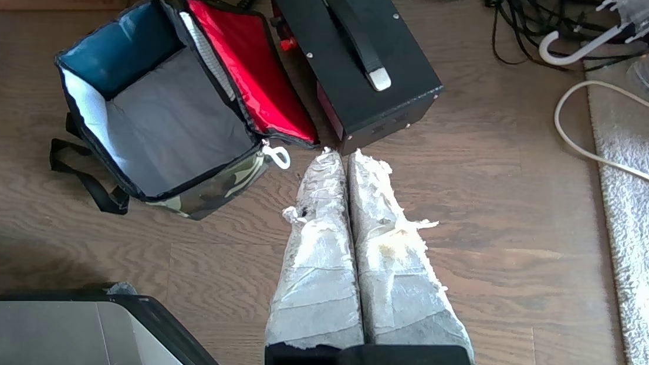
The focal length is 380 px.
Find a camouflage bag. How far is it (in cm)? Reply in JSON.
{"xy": [181, 96], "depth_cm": 72.0}
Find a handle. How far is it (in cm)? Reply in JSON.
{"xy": [335, 0], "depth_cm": 58.5}
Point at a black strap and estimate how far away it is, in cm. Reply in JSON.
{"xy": [118, 199], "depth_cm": 58.6}
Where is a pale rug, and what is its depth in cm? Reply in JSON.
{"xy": [640, 138], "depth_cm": 68.2}
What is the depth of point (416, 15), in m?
0.74
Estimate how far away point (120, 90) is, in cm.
72.7
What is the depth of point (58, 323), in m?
0.41
